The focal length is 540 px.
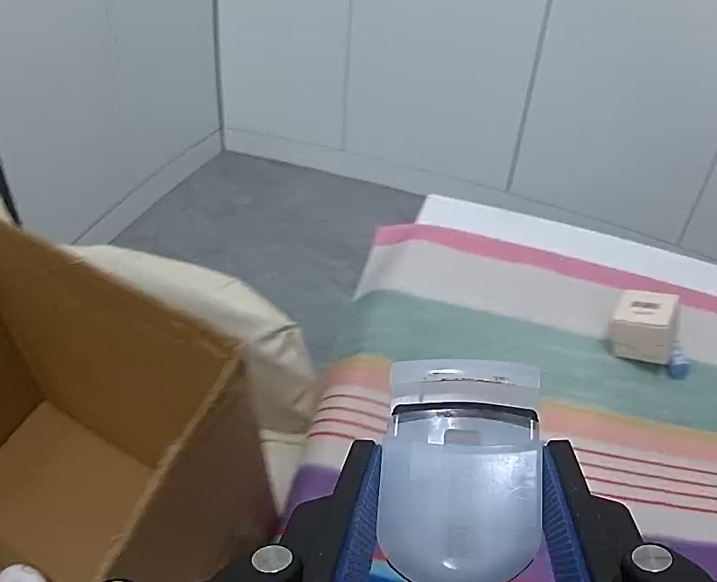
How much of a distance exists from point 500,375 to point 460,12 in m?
1.19

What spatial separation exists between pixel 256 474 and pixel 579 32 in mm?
1111

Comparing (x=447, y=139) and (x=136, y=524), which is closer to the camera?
(x=136, y=524)

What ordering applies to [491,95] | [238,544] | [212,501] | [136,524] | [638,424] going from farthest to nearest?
[491,95], [638,424], [238,544], [212,501], [136,524]

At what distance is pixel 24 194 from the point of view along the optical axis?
992mm

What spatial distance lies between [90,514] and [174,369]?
0.20 meters

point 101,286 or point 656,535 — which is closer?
point 101,286

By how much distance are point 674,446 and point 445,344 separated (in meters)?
0.21

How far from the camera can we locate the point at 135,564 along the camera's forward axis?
0.17 metres

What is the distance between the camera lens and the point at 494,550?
0.343 feet

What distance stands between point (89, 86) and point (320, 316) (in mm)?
760

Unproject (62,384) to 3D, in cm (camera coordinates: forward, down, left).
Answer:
(38.7, 7.0, 24.5)

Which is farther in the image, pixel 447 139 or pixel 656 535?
pixel 447 139

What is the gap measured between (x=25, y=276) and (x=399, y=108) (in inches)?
45.41

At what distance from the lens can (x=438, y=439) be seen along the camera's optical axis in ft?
0.38

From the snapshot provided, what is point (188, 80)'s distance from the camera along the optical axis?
4.497 ft

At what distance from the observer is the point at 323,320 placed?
3.657ft

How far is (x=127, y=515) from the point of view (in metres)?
0.37

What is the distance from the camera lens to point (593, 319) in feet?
1.56

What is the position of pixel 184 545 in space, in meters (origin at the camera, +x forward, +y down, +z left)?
(0.208, 0.108, 0.080)

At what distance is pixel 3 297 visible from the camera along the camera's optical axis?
0.34m

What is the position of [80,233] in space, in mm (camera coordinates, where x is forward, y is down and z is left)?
(1193, -146, 688)

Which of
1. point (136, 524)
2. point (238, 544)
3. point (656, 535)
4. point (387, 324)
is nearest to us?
point (136, 524)
